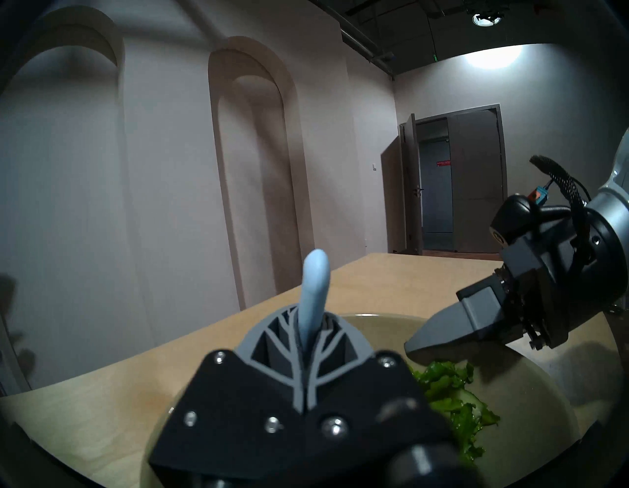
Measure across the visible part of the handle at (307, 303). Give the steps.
Physical size ≈ 1.1 cm
Edges: (298, 302), (325, 305)
Apparent size = √((325 − 298)² + (305 − 302)²) = 27 px
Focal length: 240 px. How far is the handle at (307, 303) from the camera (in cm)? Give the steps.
Distance = focal length × physical size / apparent size = 240 × 1.1 / 27 = 9.8 cm
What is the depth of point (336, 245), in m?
2.284
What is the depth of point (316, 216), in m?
2.066
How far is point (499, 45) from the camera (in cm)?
264.4
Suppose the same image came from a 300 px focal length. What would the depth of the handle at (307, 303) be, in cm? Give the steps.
Distance = focal length × physical size / apparent size = 300 × 1.1 / 27 = 12.2 cm
